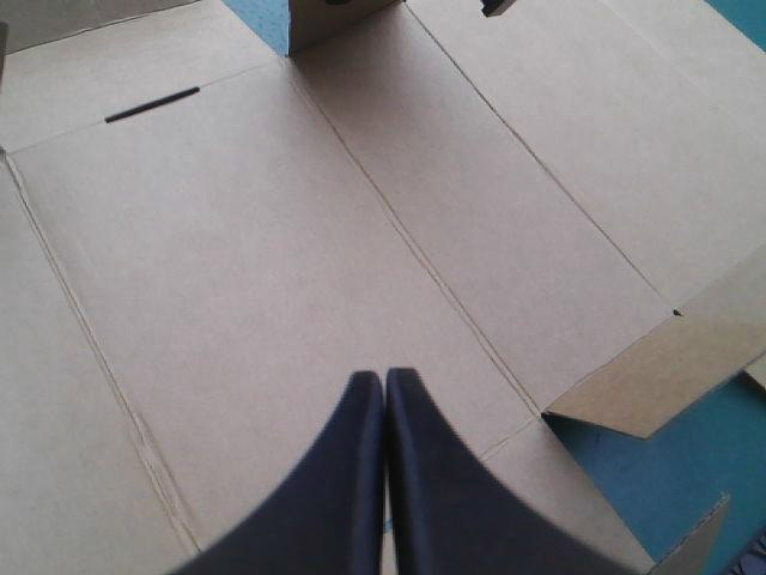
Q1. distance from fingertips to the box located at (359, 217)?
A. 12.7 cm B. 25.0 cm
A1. B. 25.0 cm

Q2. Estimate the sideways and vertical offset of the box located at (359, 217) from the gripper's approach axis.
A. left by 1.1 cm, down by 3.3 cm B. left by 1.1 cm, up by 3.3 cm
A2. A. left by 1.1 cm, down by 3.3 cm

